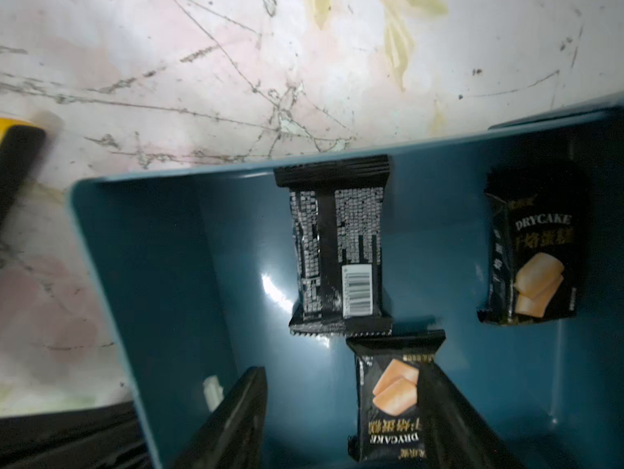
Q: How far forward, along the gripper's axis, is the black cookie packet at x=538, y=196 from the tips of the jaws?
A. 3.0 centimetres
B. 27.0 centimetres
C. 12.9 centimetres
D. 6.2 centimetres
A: D
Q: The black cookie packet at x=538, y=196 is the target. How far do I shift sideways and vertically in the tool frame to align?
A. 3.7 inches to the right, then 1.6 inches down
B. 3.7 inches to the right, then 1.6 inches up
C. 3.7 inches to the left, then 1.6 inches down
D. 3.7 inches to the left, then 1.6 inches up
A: B
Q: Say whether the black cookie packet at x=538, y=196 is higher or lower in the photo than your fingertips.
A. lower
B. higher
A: B
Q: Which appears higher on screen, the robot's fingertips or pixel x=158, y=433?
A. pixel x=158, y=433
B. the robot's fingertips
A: B
